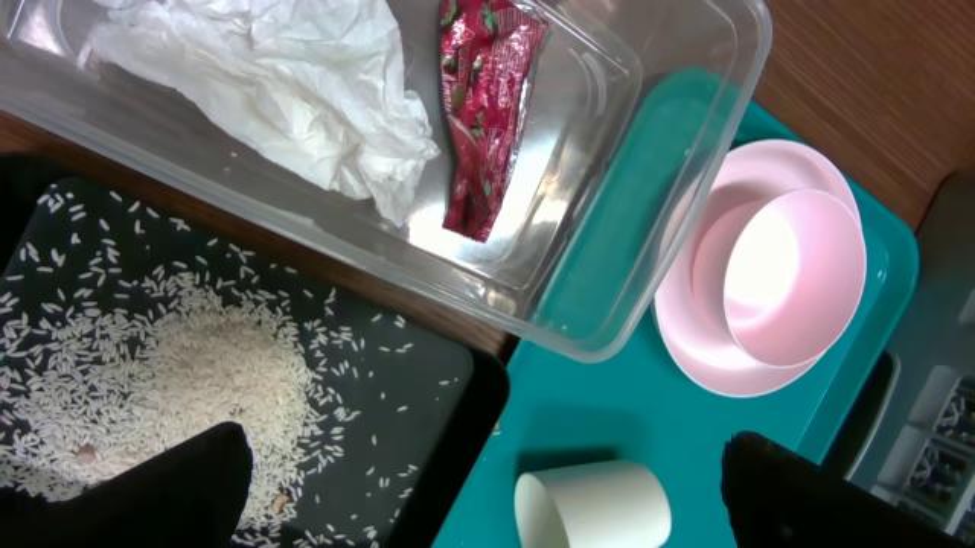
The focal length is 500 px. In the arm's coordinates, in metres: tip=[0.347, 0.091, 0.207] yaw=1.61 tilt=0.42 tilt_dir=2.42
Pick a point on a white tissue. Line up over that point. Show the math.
White tissue: pixel (285, 66)
Spot straight below the gripper: (384, 279)
Error right in the picture ~ -0.046 m
Error up in the picture ~ 0.109 m
Picture right, in the arm's axes = (cos(yaw), sin(yaw)) = (cos(1.61), sin(1.61)) = (-0.039, 0.999)
Picture up, in the arm's axes = (-sin(yaw), cos(yaw)) = (-0.999, -0.039)
Move = error right * picture right + error up * picture up = -0.046 * (-0.039, 0.999) + 0.109 * (-0.999, -0.039) = (-0.107, -0.050) m
Target = tip + move = (0.347, 0.091) + (-0.107, -0.050) = (0.240, 0.041) m
Length of the move = sqrt((-0.107)**2 + (-0.050)**2) = 0.118 m
Lined up already (within 0.02 m)? 0.118 >= 0.02, so no
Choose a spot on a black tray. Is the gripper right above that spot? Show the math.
Black tray: pixel (437, 434)
Spot straight below the gripper: (384, 279)
Error right in the picture ~ 0.034 m
Error up in the picture ~ -0.106 m
Picture right, in the arm's axes = (cos(yaw), sin(yaw)) = (cos(1.61), sin(1.61)) = (-0.039, 0.999)
Picture up, in the arm's axes = (-sin(yaw), cos(yaw)) = (-0.999, -0.039)
Move = error right * picture right + error up * picture up = 0.034 * (-0.039, 0.999) + (-0.106) * (-0.999, -0.039) = (0.105, 0.038) m
Target = tip + move = (0.347, 0.091) + (0.105, 0.038) = (0.452, 0.129) m
Length of the move = sqrt(0.105**2 + 0.038**2) = 0.112 m
Lined up (within 0.02 m)? 0.112 >= 0.02, so no
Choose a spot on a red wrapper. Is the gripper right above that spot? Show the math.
Red wrapper: pixel (492, 35)
Spot straight below the gripper: (384, 279)
Error right in the picture ~ 0.055 m
Error up in the picture ~ 0.131 m
Picture right, in the arm's axes = (cos(yaw), sin(yaw)) = (cos(1.61), sin(1.61)) = (-0.039, 0.999)
Picture up, in the arm's axes = (-sin(yaw), cos(yaw)) = (-0.999, -0.039)
Move = error right * picture right + error up * picture up = 0.055 * (-0.039, 0.999) + 0.131 * (-0.999, -0.039) = (-0.133, 0.050) m
Target = tip + move = (0.347, 0.091) + (-0.133, 0.050) = (0.214, 0.141) m
Length of the move = sqrt((-0.133)**2 + 0.050**2) = 0.142 m
Lined up (within 0.02 m)? 0.142 >= 0.02, so no
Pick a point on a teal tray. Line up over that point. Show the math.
Teal tray: pixel (620, 408)
Spot straight below the gripper: (384, 279)
Error right in the picture ~ 0.169 m
Error up in the picture ~ -0.104 m
Picture right, in the arm's axes = (cos(yaw), sin(yaw)) = (cos(1.61), sin(1.61)) = (-0.039, 0.999)
Picture up, in the arm's axes = (-sin(yaw), cos(yaw)) = (-0.999, -0.039)
Move = error right * picture right + error up * picture up = 0.169 * (-0.039, 0.999) + (-0.104) * (-0.999, -0.039) = (0.097, 0.173) m
Target = tip + move = (0.347, 0.091) + (0.097, 0.173) = (0.444, 0.264) m
Length of the move = sqrt(0.097**2 + 0.173**2) = 0.198 m
Lined up already (within 0.02 m)? 0.198 >= 0.02, so no
